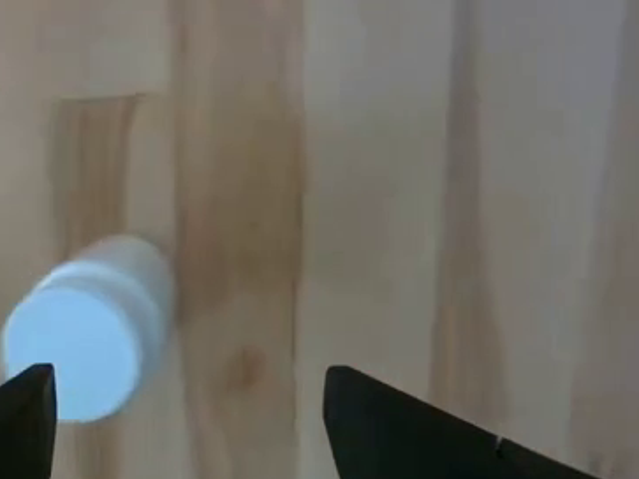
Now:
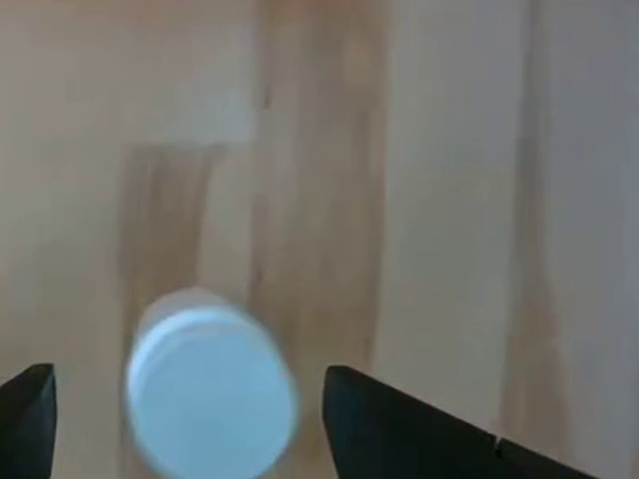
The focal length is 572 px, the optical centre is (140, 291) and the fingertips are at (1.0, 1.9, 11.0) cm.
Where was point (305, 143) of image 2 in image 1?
[222, 87]
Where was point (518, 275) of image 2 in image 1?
[448, 211]
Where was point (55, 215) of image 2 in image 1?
out of view
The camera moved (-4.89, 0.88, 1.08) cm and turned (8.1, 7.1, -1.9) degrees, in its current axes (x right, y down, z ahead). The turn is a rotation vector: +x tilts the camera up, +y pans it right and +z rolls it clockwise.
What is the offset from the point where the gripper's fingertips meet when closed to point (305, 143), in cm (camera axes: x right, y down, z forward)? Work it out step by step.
Same point in image 1: (222, 87)
Lens distortion: small
Without the rotation = (222, 87) rotated by (-8.1, -7.1, 1.9) degrees = (154, 178)
Disparity in x = 154 − 305 = -151 px
Pixels from centre = 154 − 140 = 14 px
Depth = (focal length × move right − pixels from centre × move ahead) / disparity = (572 × (-4.89) − 14 × 1.08) / (-151) = (-2797.08 − 15.12) / (-151) = -2812.2 / (-151) = 18.6 cm
Right of the camera = (x − centre x) × depth / focal length = (305 − 140) × 18.6 / 572 = 5.4 cm
Down from the camera = (y − centre y) × depth / focal length = (143 − 291) × 18.6 / 572 = -4.8 cm
From the fingertips = (right, down, depth) − fingertips = (5.4, -4.8, 18.6) − (1.0, 1.9, 11.0) = (4.4, -6.7, 7.6) cm
Between the fingers? no
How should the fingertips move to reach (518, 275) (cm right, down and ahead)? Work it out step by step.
Same point in image 1: (448, 211)
Lens distortion: small
Without the rotation = (448, 211) rotated by (-8.1, -7.1, 1.9) degrees = (361, 303)
Disparity in x = 361 − 518 = -157 px
Pixels from centre = 361 − 140 = 221 px
Depth = (focal length × move right − pixels from centre × move ahead) / disparity = (572 × (-4.89) − 221 × 1.08) / (-157) = (-2797.08 − 238.68) / (-157) = -3035.76 / (-157) = 19.3 cm
Right of the camera ≈ 12.9 cm
Down from the camera ≈ -0.5 cm
From the fingertips = (right, down, depth) − fingertips = (12.9, -0.5, 19.3) − (1.0, 1.9, 11.0) = (11.9, -2.4, 8.3) cm
Between the fingers? no
